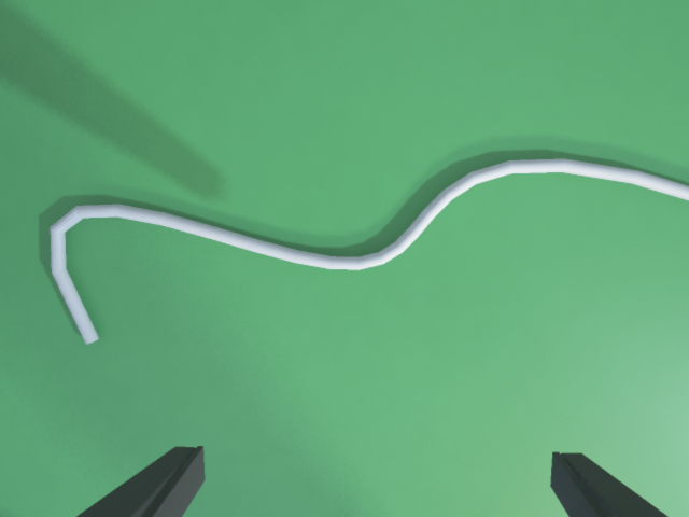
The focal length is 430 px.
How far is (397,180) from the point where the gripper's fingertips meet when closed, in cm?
10.6

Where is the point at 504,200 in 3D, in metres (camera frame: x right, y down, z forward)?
(0.066, -0.024, 0.173)

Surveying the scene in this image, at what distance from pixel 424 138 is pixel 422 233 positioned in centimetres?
3.8

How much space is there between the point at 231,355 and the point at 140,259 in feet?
0.184

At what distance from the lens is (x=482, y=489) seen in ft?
0.645

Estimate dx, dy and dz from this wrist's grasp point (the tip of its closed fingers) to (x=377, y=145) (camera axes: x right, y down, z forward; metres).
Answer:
(0.004, -0.102, 0.055)

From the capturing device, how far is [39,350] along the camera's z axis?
0.642 feet

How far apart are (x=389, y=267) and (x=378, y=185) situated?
0.113 feet

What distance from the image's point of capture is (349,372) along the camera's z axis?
0.623 feet

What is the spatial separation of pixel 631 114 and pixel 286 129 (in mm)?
137

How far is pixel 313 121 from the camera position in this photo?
17.2 cm

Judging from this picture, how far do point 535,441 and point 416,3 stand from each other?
192 mm

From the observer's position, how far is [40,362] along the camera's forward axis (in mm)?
197

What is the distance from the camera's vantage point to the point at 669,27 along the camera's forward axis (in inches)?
6.23

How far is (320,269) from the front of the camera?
0.599 ft

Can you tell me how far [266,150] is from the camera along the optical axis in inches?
6.90

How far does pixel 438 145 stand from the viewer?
0.561 feet

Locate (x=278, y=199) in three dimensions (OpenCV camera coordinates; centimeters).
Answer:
(-2.7, -2.4, 17.8)

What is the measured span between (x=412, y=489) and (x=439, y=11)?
20.5 centimetres

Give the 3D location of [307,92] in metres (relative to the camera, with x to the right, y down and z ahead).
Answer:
(-0.014, -0.065, 0.170)
